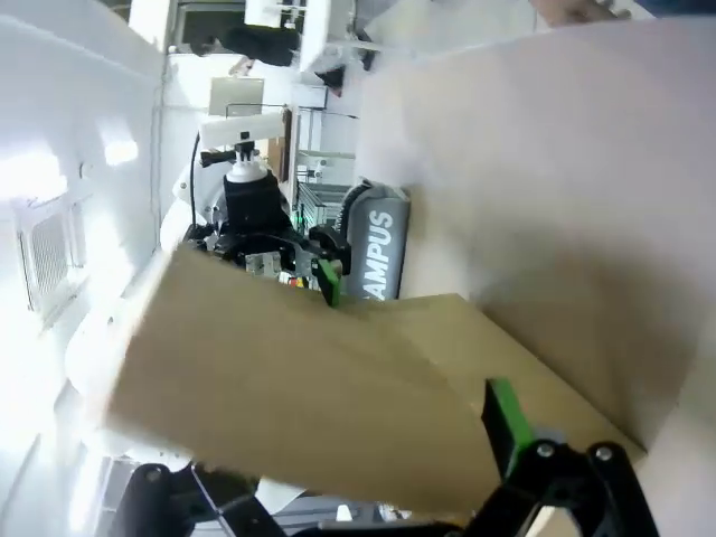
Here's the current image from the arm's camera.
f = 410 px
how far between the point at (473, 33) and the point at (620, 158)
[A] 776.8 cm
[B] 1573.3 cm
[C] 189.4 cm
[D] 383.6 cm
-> C
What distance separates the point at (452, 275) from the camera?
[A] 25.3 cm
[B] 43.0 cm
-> B
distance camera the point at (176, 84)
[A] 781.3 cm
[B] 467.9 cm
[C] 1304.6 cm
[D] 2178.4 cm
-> B
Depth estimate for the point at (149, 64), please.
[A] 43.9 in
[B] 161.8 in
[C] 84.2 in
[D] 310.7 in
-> B
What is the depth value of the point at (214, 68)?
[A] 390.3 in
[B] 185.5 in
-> B
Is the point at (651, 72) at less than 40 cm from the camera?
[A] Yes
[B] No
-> A
